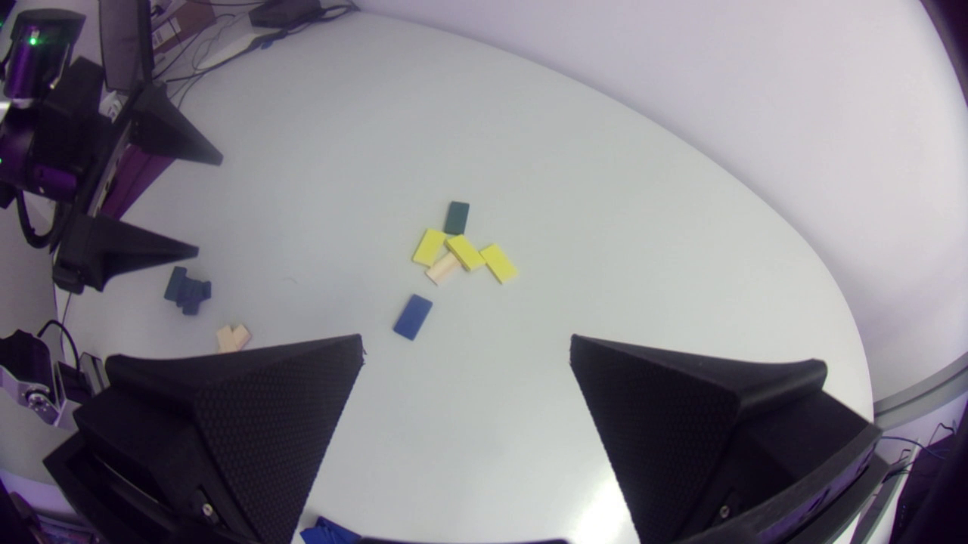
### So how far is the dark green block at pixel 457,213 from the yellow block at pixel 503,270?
About 83 millimeters

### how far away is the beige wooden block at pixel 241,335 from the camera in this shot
About 291 millimeters

